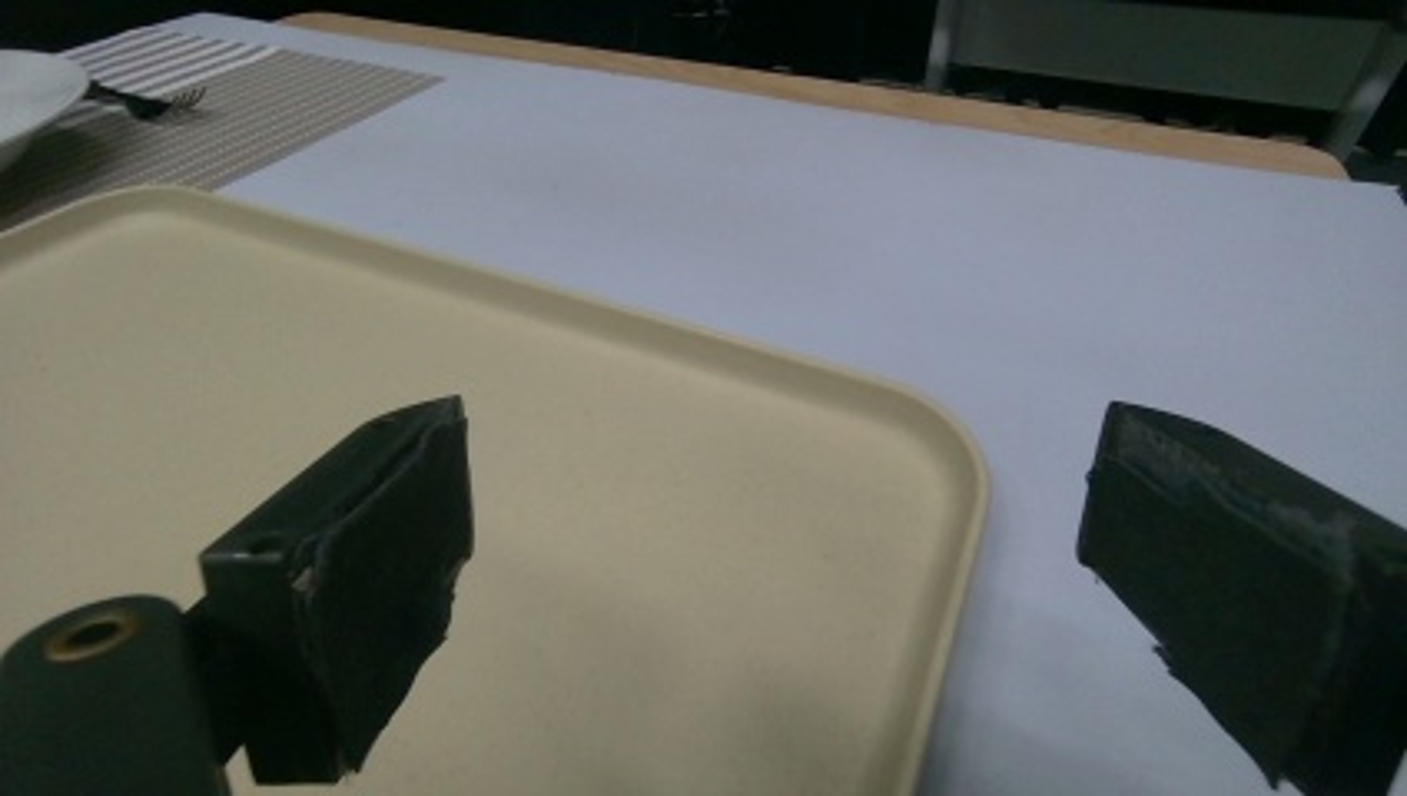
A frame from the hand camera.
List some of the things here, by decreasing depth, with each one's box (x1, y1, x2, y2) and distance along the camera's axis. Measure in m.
striped placemat: [0, 27, 438, 229], 0.426 m
fork: [86, 80, 206, 119], 0.411 m
beige tray: [0, 189, 986, 796], 0.181 m

